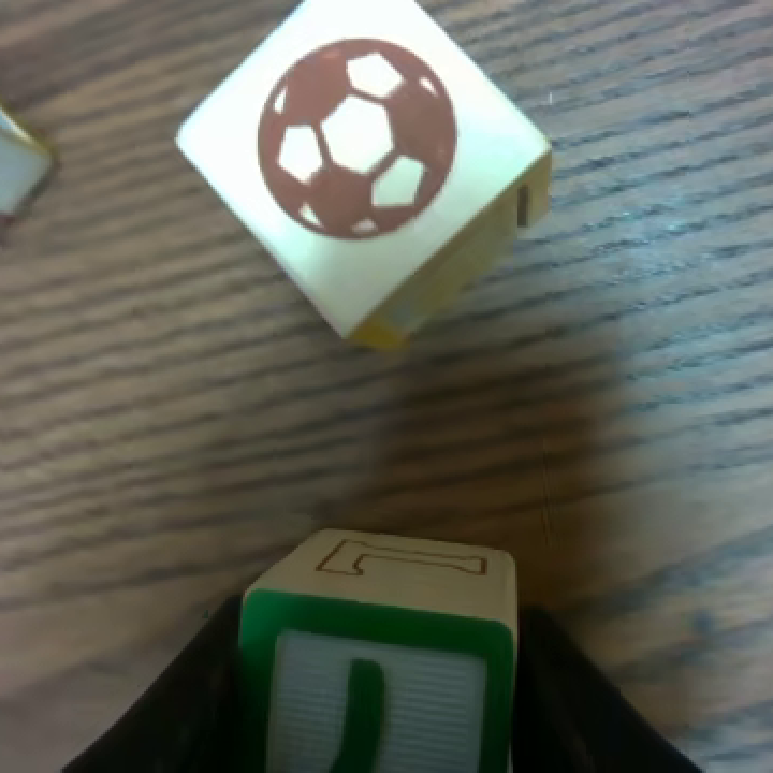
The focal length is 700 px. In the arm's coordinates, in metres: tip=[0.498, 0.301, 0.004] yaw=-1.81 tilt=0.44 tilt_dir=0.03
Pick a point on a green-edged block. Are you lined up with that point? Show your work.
Green-edged block: pixel (378, 589)
Spot straight below the gripper: (406, 639)
Gap right in the image ~ 0.000 m
Gap up in the image ~ 0.012 m
Image right, in the arm's axes = (cos(yaw), sin(yaw)) = (cos(-1.81), sin(-1.81)) = (-0.237, -0.972)
Image up, in the arm's axes = (-sin(yaw), cos(yaw)) = (0.972, -0.237)
Move = gap right * image right + gap up * image up = 0.000 * (-0.237, -0.972) + 0.012 * (0.972, -0.237) = (0.012, -0.003) m
Goal = tip + move = (0.498, 0.301) + (0.012, -0.003) = (0.510, 0.298) m
Length of the move = sqrt(0.012**2 + (-0.003)**2) = 0.012 m
Lined up (within 0.02 m)? 0.012 < 0.02, so yes
